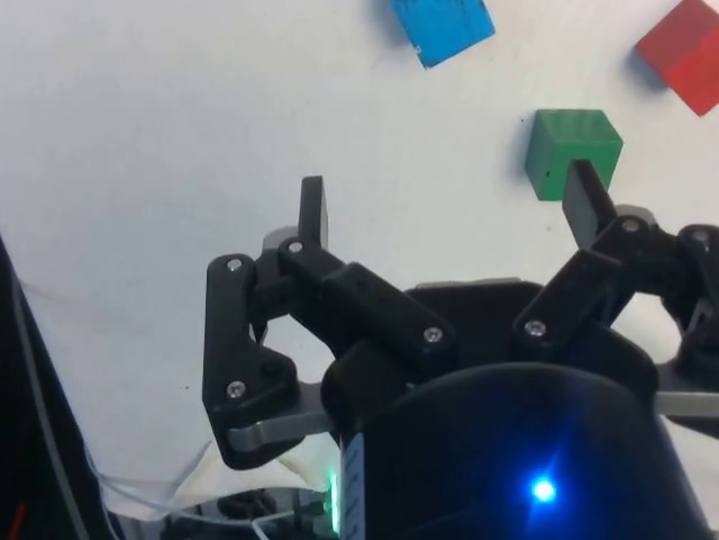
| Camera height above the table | 47.0 cm |
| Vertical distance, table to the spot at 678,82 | 4.8 cm |
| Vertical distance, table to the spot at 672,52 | 3.5 cm |
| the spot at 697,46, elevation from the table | 4.7 cm |
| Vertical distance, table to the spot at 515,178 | 0.0 cm |
